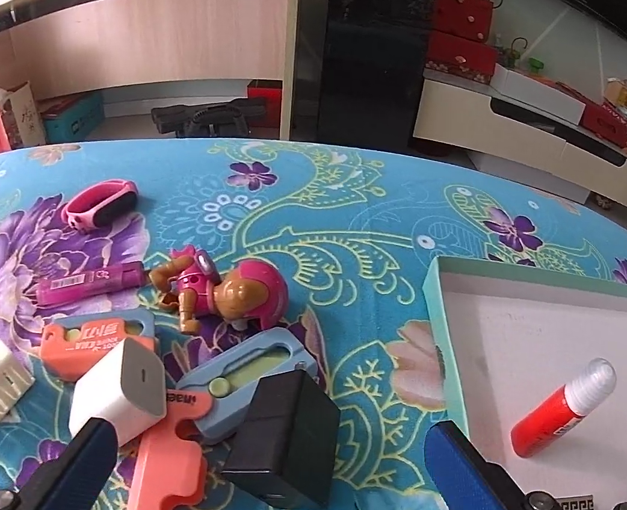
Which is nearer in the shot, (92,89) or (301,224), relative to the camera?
(301,224)

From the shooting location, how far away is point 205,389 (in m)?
0.165

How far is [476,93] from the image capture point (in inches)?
44.55

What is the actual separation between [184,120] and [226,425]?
1179mm

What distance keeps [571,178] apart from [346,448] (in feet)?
5.454

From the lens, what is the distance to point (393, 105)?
1.174 metres

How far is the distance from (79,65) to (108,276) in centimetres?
148.7

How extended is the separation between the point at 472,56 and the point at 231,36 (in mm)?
896

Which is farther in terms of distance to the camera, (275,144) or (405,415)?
(275,144)

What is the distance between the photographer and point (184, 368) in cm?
18.8

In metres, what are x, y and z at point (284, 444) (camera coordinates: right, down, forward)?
(-0.009, 0.069, 0.123)

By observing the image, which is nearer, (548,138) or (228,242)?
(228,242)

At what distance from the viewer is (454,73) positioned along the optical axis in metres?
1.254

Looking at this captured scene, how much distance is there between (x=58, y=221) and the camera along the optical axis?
10.63 inches

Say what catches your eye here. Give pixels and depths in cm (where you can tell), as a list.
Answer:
- blue-grey cutter (256, 371)
- tray (436, 329): 20.9 cm
- black box (283, 446): 12.2 cm
- orange cutter (93, 344): 16.7 cm
- white charger (120, 395): 12.6 cm
- magenta stick (90, 280): 21.2 cm

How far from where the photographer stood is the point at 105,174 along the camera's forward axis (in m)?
0.323

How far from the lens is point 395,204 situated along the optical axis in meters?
0.316

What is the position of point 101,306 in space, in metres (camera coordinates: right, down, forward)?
(-0.136, 0.030, 0.209)
